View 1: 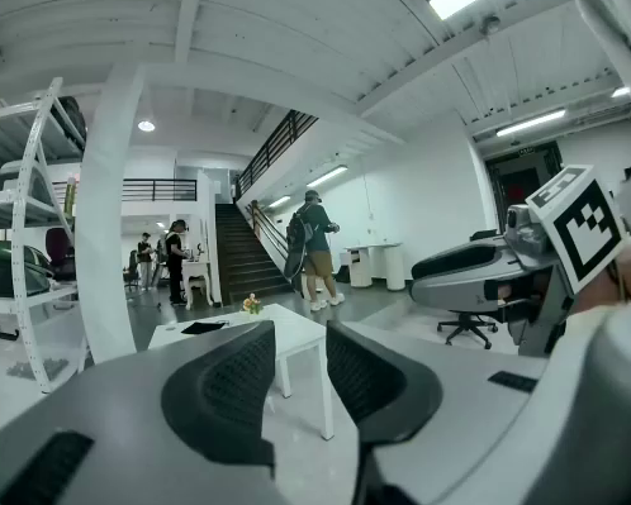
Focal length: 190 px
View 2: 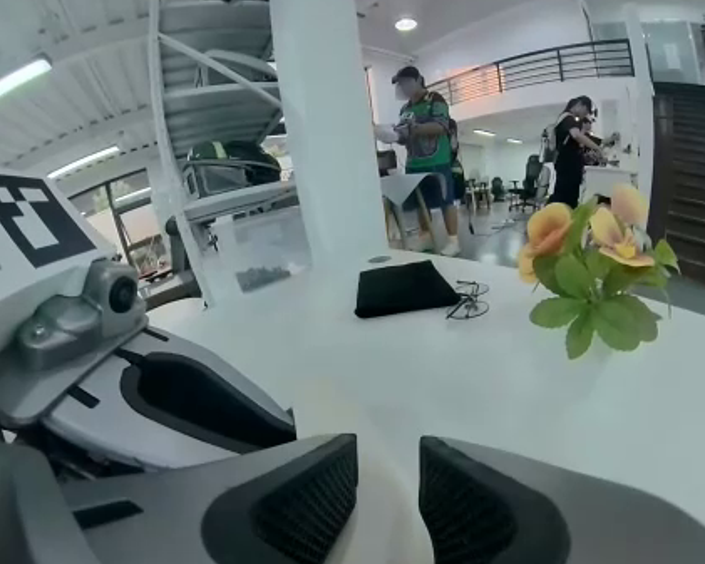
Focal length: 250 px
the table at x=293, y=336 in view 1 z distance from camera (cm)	88
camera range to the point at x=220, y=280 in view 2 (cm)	104
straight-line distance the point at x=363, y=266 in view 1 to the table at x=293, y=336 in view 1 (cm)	273
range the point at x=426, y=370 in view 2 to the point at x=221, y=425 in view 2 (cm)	17
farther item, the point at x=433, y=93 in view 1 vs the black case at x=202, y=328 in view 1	point at x=433, y=93 in view 1
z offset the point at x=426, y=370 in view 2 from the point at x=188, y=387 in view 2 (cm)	9
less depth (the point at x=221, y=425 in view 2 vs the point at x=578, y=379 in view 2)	point at x=221, y=425 in view 2
